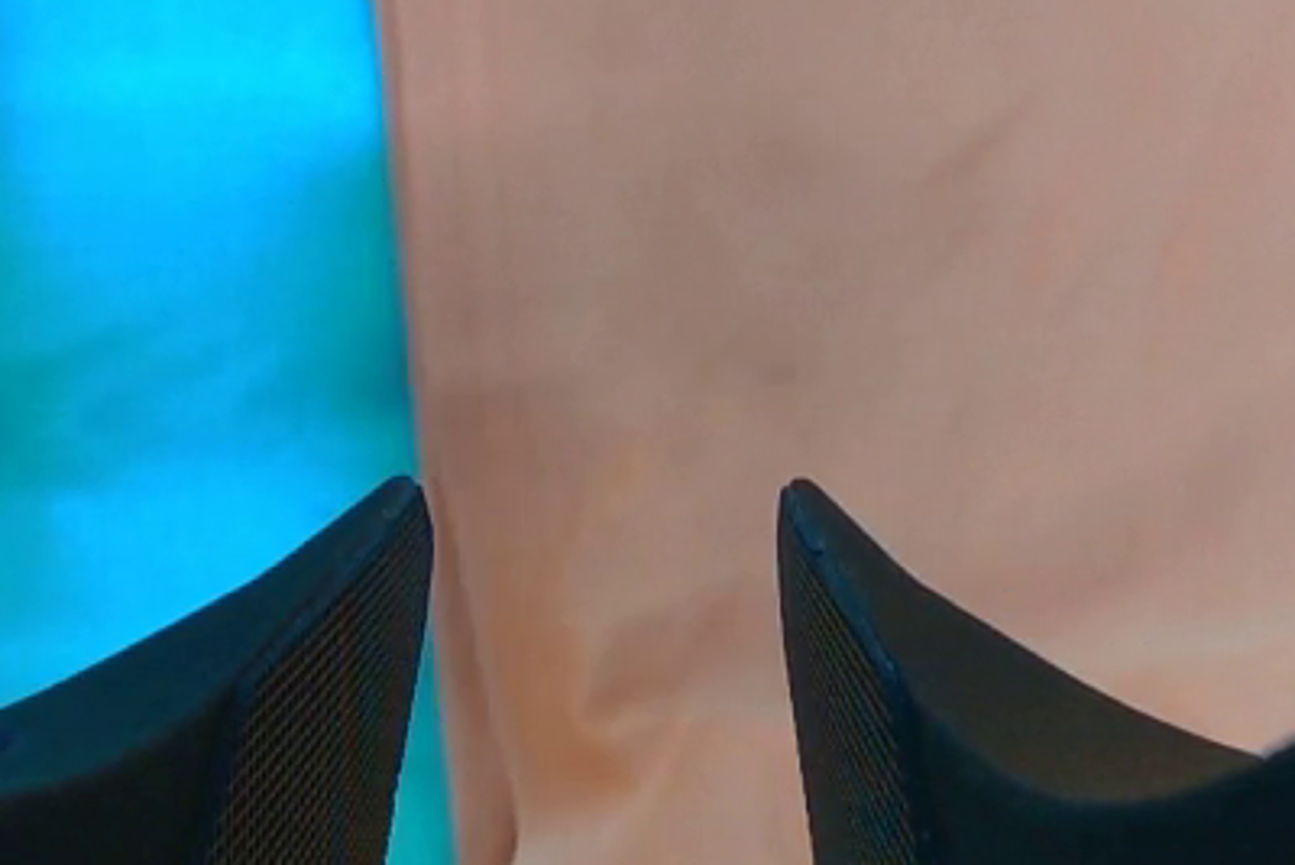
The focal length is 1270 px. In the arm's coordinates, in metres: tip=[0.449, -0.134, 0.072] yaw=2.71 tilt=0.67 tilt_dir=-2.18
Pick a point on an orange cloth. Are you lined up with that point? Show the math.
Orange cloth: pixel (1034, 40)
Spot straight below the gripper: (565, 401)
Error right in the image ≈ 0.072 m
Error up in the image ≈ 0.055 m
Image right, in the arm's axes = (cos(yaw), sin(yaw)) = (cos(2.71), sin(2.71)) = (-0.908, 0.418)
Image up, in the arm's axes = (-sin(yaw), cos(yaw)) = (-0.418, -0.908)
Move = error right × image right + error up × image up = 0.072 × (-0.908, 0.418) + 0.055 × (-0.418, -0.908) = (-0.088, -0.020) m
New position = tip + move = (0.449, -0.134) + (-0.088, -0.020) = (0.361, -0.154) m
Length of the move = √((-0.088)² + (-0.020)²) = 0.090 m
Lined up (within 0.02 m)? 0.090 ≥ 0.02, so no
